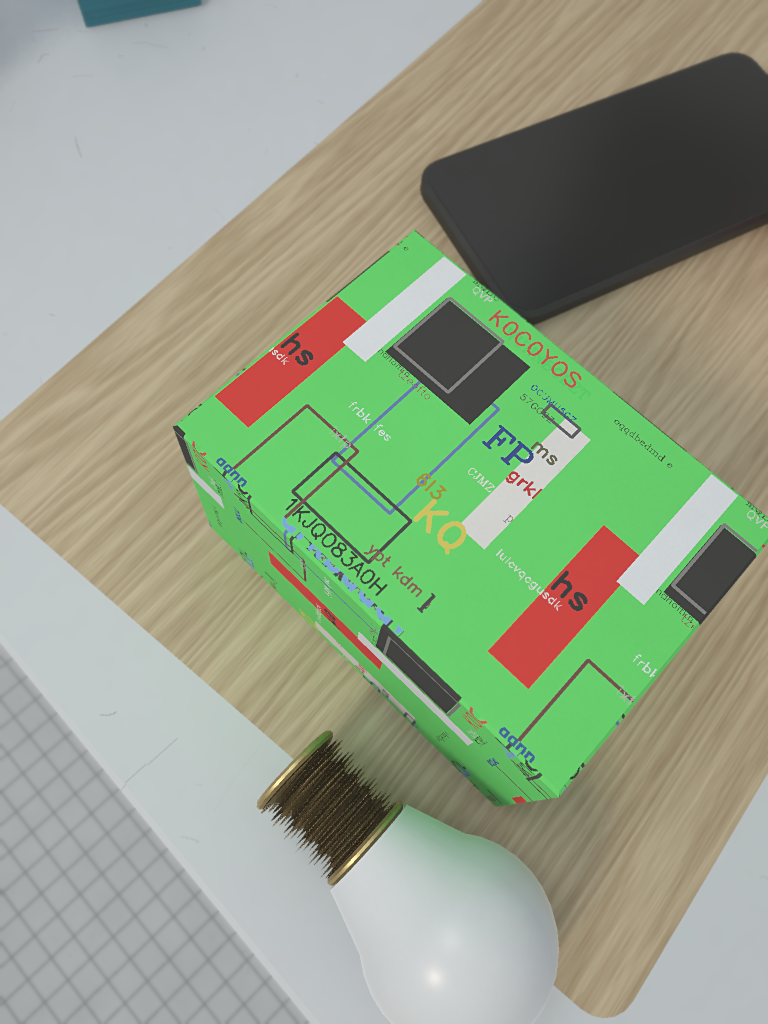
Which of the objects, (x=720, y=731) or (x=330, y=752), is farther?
(x=720, y=731)

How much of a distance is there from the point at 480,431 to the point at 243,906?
134 mm

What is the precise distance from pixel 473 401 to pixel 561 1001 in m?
0.151

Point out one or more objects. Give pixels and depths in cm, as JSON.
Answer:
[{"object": "phone", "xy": [610, 187], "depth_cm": 29.3}]

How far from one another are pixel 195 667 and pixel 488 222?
0.176 meters

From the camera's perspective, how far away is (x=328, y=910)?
0.212 metres

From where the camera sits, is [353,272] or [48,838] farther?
[48,838]

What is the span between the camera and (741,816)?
0.226m

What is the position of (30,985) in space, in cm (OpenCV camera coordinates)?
(-33.6, 44.9, 78.6)

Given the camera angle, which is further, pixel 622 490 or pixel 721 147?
pixel 721 147

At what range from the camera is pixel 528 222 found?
285 millimetres

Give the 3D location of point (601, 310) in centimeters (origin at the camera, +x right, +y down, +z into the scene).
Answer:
(7.5, -6.9, 28.4)

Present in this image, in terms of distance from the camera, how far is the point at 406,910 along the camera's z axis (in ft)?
0.579

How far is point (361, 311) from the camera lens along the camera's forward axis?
19.8 centimetres

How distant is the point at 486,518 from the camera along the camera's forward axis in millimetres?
181

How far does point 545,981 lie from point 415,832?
40 millimetres

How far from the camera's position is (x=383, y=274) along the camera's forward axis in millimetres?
203

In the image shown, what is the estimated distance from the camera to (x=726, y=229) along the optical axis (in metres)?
0.290
